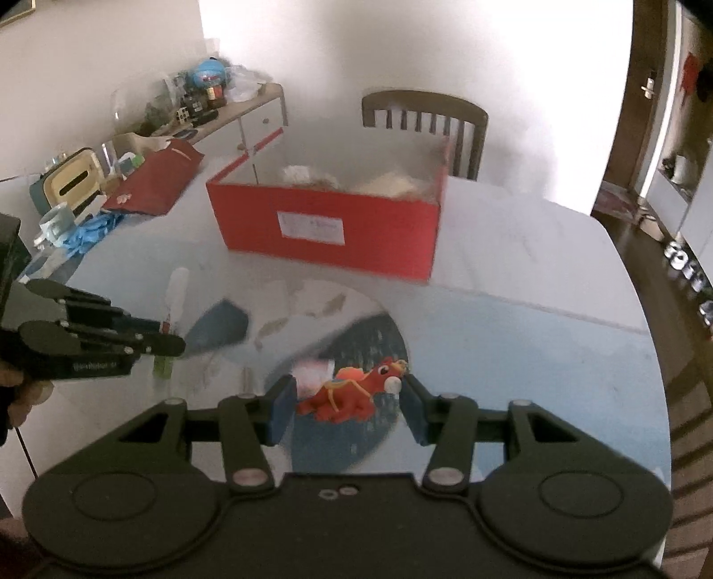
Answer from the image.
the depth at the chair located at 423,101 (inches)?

The camera is 38.5 in from the chair located at 423,101.

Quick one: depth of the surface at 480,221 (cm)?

45.9 cm.

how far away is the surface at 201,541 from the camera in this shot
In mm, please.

Its depth is about 38 mm.

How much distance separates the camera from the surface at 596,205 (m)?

That's 1.825 m.

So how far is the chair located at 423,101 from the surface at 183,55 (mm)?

Roughly 956 mm.

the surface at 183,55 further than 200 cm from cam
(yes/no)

no

